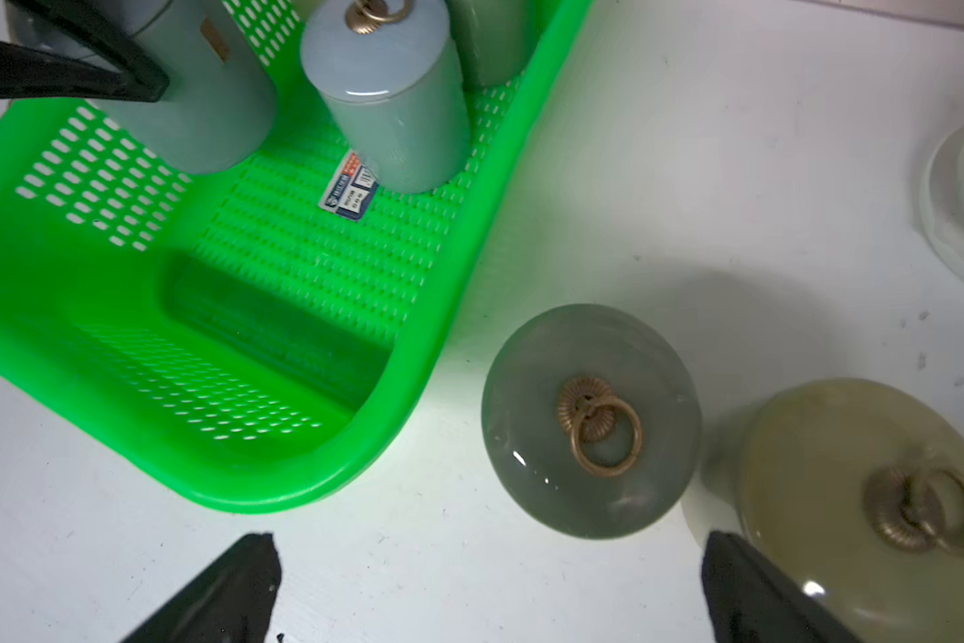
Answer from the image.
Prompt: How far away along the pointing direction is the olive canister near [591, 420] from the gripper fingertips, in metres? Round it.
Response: Around 0.06 m

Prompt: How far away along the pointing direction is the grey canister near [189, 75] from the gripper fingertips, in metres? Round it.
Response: Around 0.17 m

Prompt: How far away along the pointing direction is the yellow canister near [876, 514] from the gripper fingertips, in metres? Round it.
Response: Around 0.03 m

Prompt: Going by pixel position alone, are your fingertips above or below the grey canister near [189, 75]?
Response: Below

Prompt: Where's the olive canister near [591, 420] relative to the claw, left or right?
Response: Right

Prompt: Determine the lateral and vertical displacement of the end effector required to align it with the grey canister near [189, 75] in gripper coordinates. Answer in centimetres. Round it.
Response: Left by 14 cm, up by 8 cm

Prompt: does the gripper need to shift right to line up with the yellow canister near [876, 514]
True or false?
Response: True

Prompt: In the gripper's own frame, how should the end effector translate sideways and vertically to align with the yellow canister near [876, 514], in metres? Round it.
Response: Right by 0.12 m, down by 0.03 m

